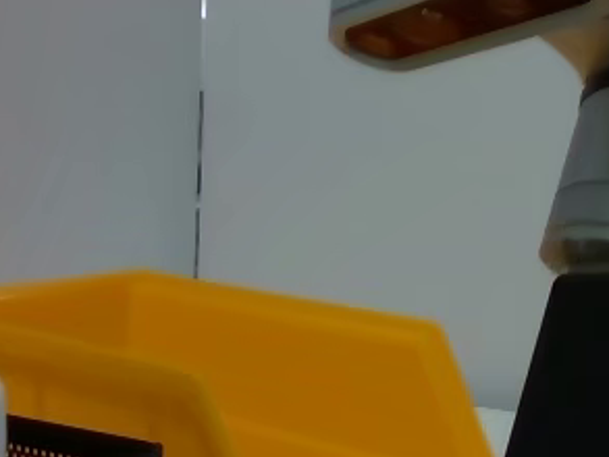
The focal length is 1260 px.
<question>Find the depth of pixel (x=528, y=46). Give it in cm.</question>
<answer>85.5 cm, roughly.</answer>
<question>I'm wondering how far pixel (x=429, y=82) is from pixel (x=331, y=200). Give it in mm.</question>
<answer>Just about 110 mm.</answer>
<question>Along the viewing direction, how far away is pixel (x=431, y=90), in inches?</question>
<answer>Approximately 34.5 in.</answer>
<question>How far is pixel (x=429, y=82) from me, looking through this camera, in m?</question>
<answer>Looks like 0.877 m.</answer>
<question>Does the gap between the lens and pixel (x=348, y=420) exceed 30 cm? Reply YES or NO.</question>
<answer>YES</answer>
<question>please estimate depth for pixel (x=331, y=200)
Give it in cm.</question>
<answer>Depth: 90.7 cm.</answer>
